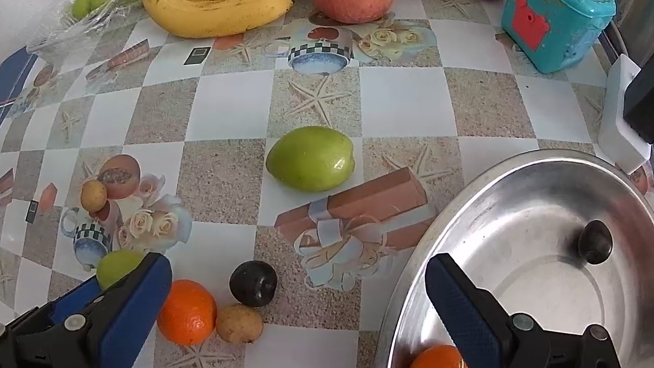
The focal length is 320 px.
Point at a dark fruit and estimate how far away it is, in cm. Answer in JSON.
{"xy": [253, 283], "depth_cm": 16.1}
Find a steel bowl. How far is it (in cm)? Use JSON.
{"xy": [512, 227], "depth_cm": 15.9}
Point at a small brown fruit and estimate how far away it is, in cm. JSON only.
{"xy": [239, 325], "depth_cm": 15.0}
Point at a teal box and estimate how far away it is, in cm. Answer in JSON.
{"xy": [538, 12], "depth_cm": 16.5}
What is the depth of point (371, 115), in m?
0.210
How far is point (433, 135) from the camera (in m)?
0.195
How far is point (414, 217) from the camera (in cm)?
17.8
